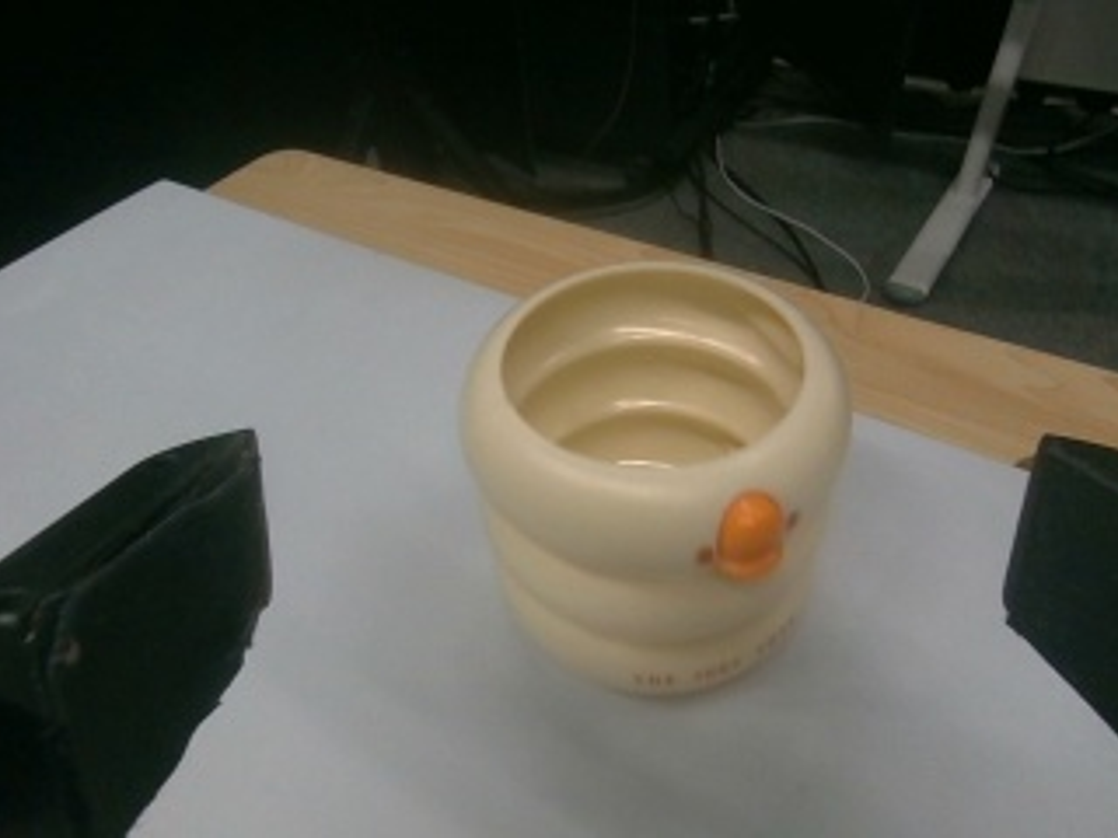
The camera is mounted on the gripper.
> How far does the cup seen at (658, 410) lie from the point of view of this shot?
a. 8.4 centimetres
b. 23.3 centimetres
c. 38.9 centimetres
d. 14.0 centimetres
b
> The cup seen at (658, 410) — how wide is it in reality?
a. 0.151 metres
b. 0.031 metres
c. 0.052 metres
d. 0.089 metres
d
